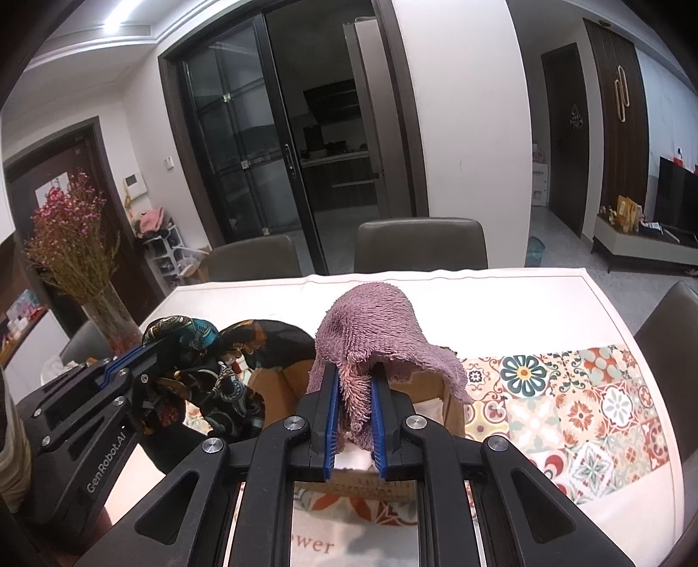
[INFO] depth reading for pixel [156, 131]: 4 feet
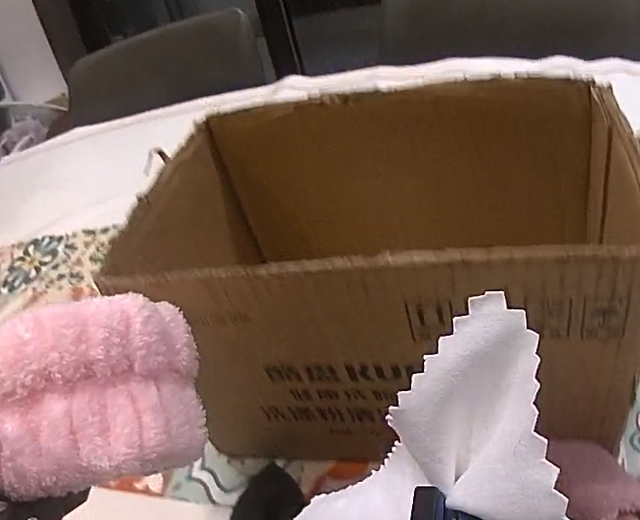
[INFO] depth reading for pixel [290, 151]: 1 foot
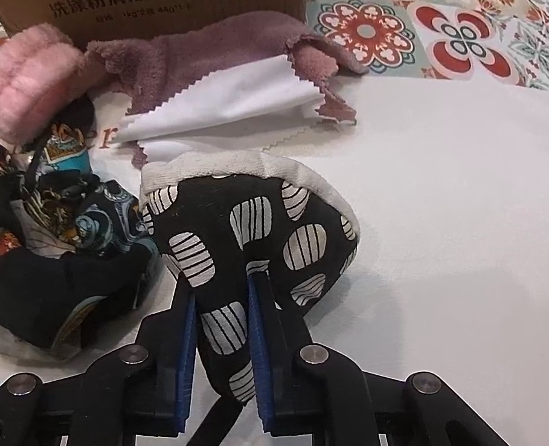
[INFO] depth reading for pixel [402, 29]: 1 foot
